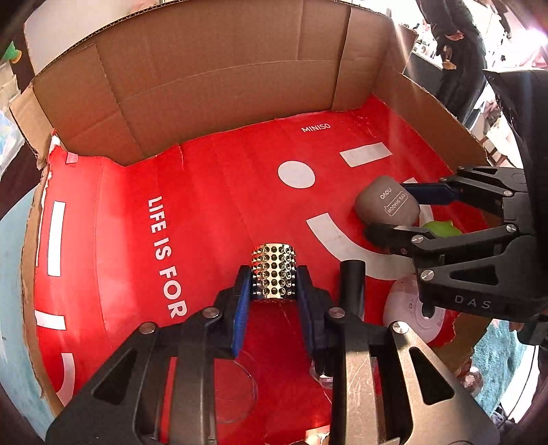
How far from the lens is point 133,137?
15.9 cm

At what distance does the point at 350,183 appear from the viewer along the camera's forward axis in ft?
0.598

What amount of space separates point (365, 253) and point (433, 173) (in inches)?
5.40

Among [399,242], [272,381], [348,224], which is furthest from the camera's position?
[348,224]

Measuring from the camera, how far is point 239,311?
0.079 m

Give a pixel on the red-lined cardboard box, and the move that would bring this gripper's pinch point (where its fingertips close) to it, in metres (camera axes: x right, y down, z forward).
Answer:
(206, 85), offset (-0.058, -0.153, 0.023)

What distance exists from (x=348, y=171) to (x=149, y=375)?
20.7 cm

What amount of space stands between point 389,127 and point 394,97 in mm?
42

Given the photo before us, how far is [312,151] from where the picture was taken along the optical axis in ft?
0.654

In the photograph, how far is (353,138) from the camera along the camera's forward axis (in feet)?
0.712

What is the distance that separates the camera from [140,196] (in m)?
0.163

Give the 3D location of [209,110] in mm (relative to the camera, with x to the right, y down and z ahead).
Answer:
(-60, -105, 178)

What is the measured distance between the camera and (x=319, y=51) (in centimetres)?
15.6

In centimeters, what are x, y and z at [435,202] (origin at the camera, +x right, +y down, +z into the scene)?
(14.5, -1.5, 14.6)

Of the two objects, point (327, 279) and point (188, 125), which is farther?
point (188, 125)

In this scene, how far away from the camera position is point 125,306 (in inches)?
4.38

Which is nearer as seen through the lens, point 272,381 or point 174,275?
point 272,381

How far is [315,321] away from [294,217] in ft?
0.321
